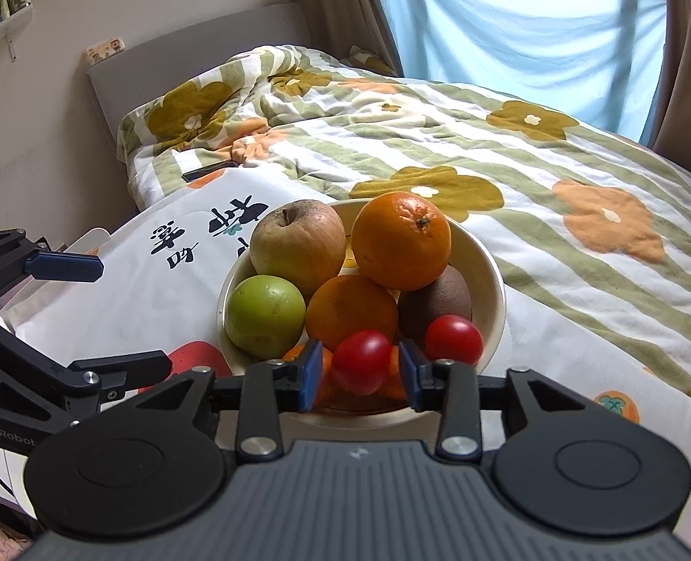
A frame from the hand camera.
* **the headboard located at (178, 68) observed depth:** 103 centimeters
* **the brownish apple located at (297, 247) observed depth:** 23 centimeters
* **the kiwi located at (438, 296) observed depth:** 21 centimeters
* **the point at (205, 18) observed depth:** 106 centimeters
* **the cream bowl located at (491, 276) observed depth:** 22 centimeters
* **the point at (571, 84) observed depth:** 97 centimeters
